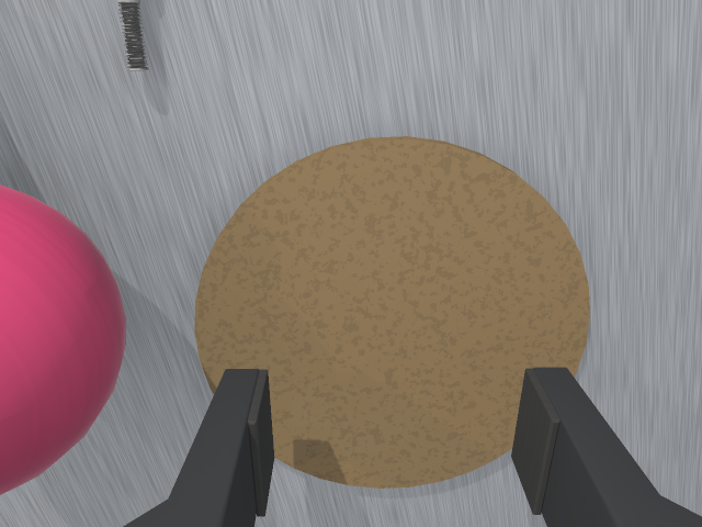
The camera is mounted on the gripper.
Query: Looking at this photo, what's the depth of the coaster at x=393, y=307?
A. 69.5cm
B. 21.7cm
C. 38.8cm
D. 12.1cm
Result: D
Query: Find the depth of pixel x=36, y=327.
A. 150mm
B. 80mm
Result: B
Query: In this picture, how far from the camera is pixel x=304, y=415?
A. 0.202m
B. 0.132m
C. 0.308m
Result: B
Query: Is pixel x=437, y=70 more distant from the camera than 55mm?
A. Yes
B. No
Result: A
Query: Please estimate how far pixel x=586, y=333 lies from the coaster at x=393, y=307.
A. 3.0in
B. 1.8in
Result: B
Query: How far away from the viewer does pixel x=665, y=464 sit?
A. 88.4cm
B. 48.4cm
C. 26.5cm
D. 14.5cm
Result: D
